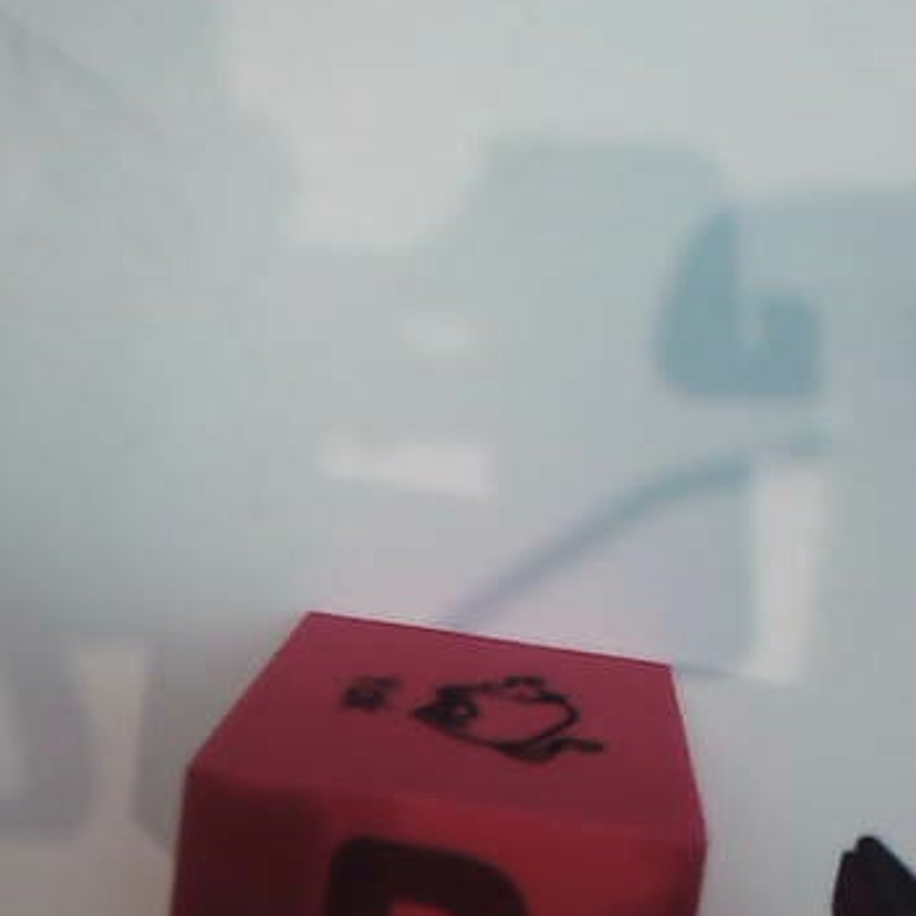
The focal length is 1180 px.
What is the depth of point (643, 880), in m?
0.11
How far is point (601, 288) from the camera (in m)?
0.15
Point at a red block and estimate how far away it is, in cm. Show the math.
Pixel: (434, 844)
Edges: (179, 824), (704, 878)
Apparent span = sqrt((704 - 179)^2 + (878 - 824)^2) = 528 px
Real span ≈ 4.7 cm
Depth = focal length * real span / apparent span = 1180 * 4.7 / 528 = 10.5 cm
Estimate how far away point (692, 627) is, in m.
0.16
